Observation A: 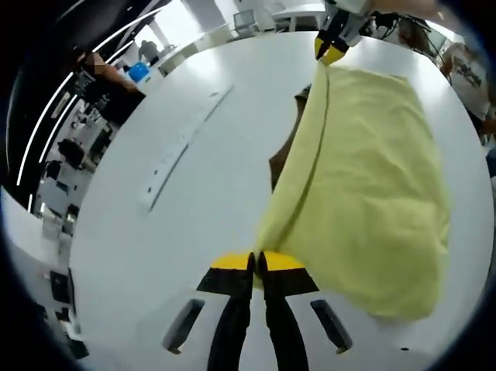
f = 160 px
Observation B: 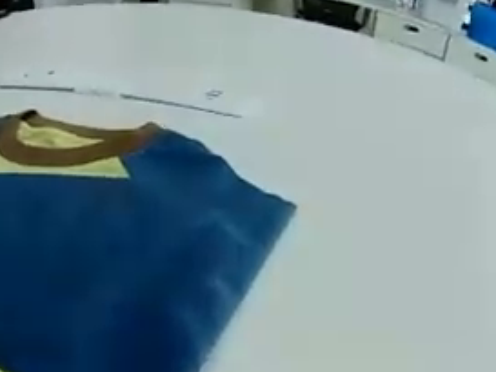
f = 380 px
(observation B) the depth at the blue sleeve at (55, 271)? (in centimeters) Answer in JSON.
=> {"result_cm": 15.9}
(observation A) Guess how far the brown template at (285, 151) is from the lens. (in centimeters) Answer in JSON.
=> {"result_cm": 18.2}
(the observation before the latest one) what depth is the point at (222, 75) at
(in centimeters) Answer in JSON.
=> {"result_cm": 35.6}
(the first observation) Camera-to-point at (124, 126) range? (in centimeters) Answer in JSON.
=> {"result_cm": 52.8}
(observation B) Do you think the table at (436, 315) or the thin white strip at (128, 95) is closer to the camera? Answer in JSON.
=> {"result": "table"}
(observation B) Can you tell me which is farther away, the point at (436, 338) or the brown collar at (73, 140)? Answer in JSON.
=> {"result": "brown collar at (73, 140)"}
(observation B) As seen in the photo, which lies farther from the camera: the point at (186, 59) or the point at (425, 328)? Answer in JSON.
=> {"result": "point at (186, 59)"}
